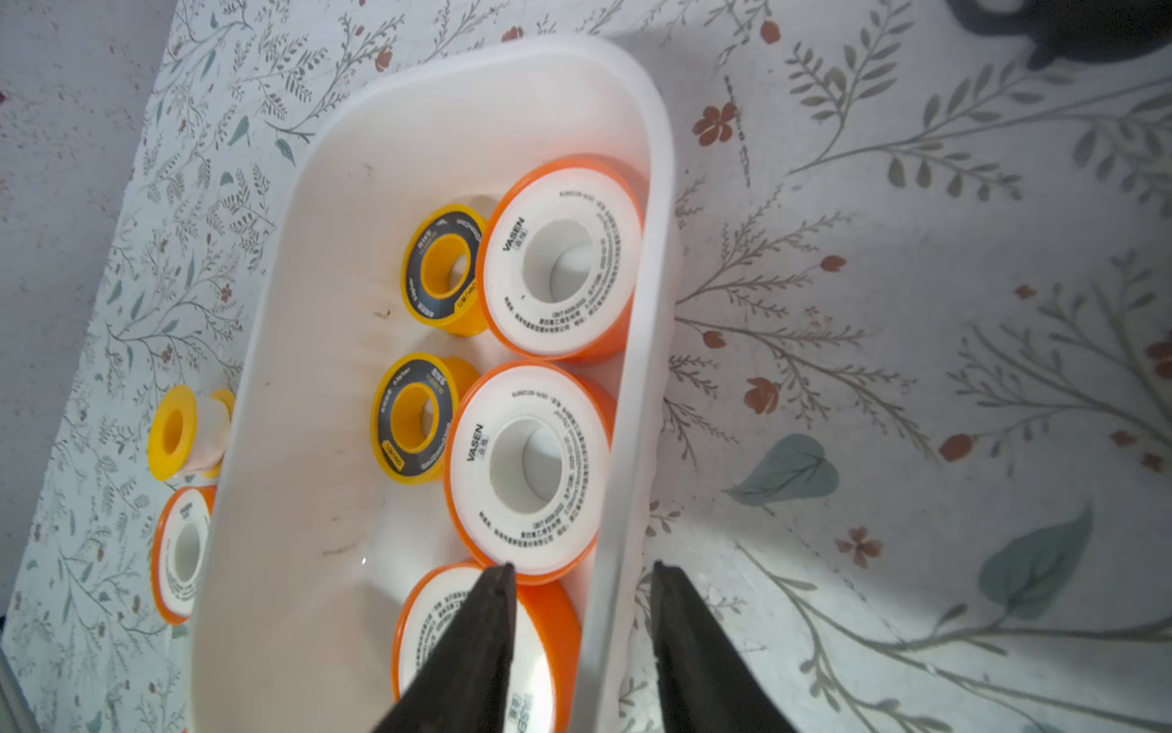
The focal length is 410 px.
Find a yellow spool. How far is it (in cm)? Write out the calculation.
Pixel: (425, 380)
Edges: (391, 476), (437, 358)
Apparent size = sqrt((437 - 391)**2 + (476 - 358)**2) = 127 px
Actual size ~ 5.4 cm
Depth = focal length * actual size / apparent size = 410 * 5.4 / 127 = 17.4 cm
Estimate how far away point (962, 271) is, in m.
0.123
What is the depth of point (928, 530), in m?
0.118
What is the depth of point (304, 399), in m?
0.178
